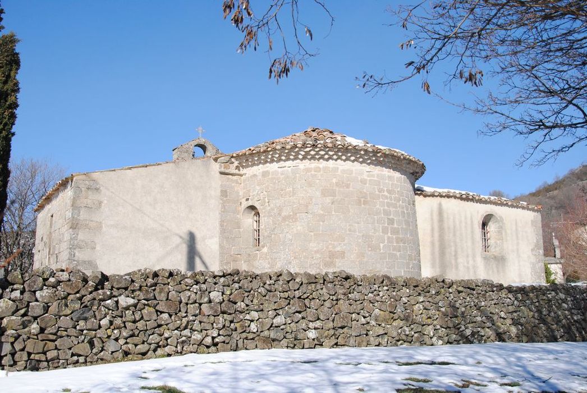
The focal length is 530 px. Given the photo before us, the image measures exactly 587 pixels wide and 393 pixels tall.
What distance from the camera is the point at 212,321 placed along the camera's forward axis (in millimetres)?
9086

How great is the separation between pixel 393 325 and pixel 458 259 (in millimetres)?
7384

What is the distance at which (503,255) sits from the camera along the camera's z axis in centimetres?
1841

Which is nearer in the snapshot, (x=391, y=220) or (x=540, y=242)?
(x=391, y=220)

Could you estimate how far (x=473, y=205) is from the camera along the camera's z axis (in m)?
17.8

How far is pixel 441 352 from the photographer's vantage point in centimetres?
927

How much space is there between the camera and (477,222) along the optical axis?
17734 mm

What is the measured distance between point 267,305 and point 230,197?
5533mm

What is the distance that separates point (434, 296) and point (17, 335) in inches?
308

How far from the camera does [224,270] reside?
371 inches

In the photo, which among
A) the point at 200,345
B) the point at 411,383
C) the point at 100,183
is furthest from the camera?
the point at 100,183

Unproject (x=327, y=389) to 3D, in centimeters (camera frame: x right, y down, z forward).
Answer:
(40, 226, 618)

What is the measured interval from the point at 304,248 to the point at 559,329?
649 centimetres

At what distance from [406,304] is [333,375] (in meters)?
4.13

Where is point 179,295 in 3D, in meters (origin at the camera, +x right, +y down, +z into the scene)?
(-1.93, 1.67, 8.96)

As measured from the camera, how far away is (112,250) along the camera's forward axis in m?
12.4

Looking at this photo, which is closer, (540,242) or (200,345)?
(200,345)

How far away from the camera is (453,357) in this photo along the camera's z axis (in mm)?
8766

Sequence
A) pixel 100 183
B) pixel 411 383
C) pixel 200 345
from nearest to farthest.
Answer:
pixel 411 383, pixel 200 345, pixel 100 183

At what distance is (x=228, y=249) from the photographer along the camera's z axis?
46.7 feet

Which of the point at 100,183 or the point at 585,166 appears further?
the point at 100,183

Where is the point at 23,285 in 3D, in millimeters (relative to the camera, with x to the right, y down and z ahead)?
(-3934, 1298, 7691)

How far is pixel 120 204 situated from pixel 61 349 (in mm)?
5464
